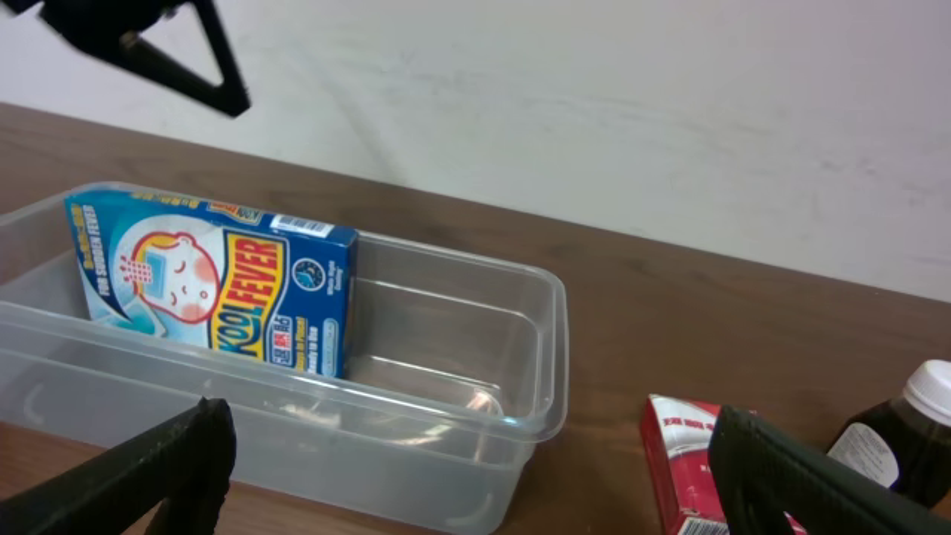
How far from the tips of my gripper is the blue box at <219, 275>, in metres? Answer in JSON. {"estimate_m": 0.246}
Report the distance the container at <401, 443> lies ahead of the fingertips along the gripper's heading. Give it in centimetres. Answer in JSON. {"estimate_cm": 9.2}
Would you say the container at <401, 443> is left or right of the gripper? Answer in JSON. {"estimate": "left"}
